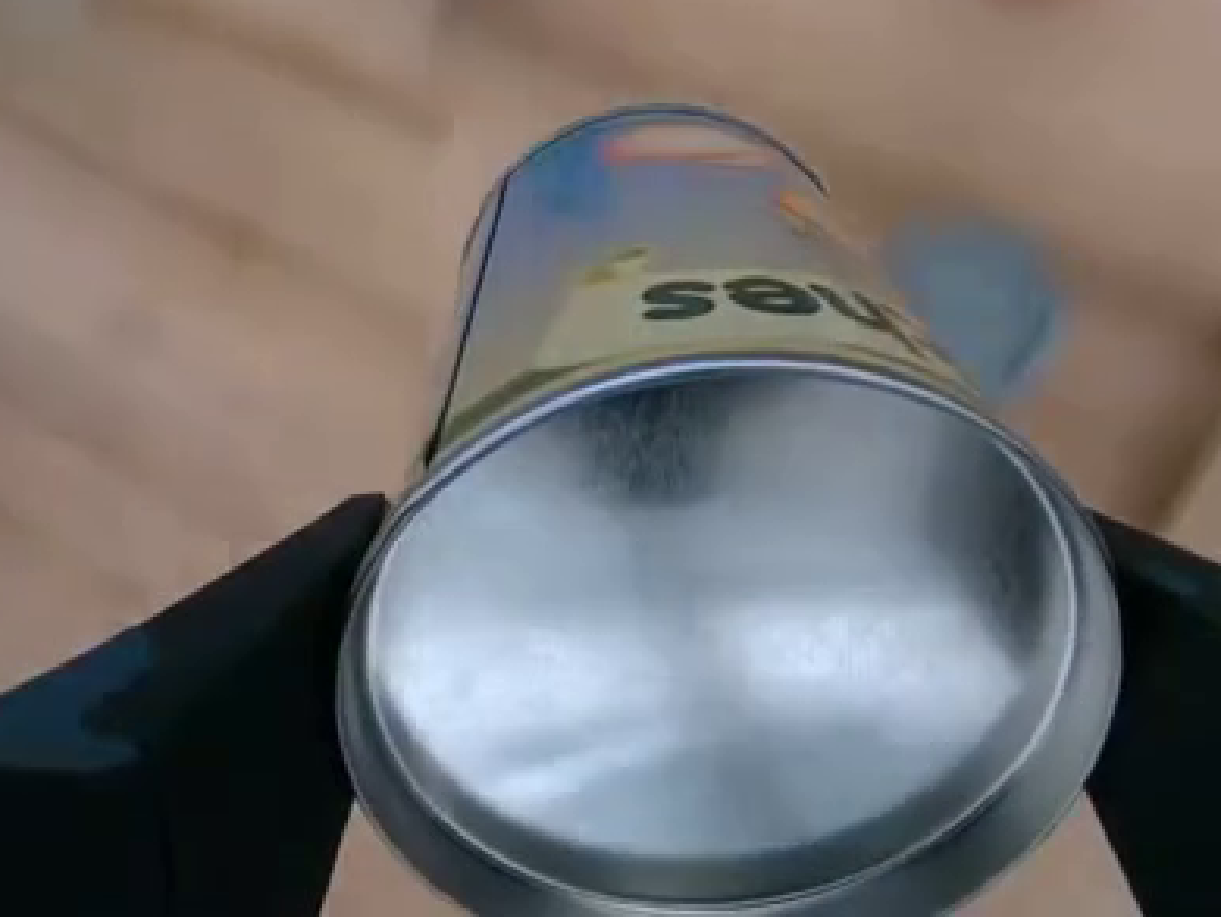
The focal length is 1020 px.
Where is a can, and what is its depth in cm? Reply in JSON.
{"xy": [731, 671], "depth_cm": 10.4}
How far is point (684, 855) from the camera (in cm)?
10.6
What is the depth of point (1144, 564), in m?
0.09
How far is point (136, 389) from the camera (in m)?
0.48
